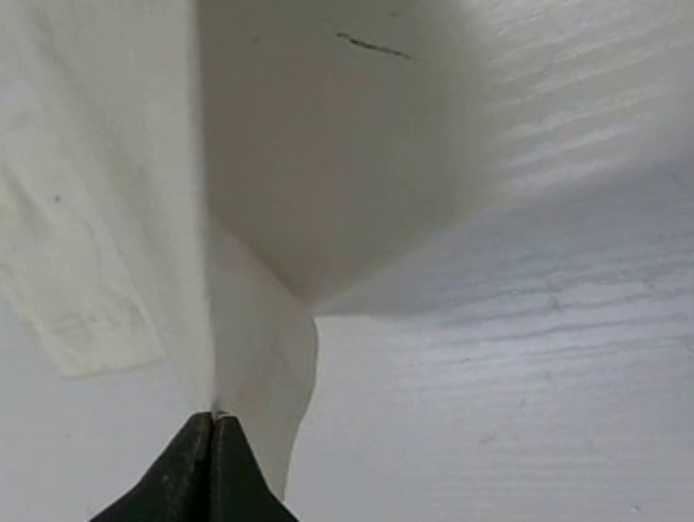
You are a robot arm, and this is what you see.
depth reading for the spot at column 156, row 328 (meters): 0.241
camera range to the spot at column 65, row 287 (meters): 0.258
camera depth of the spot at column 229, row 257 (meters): 0.218
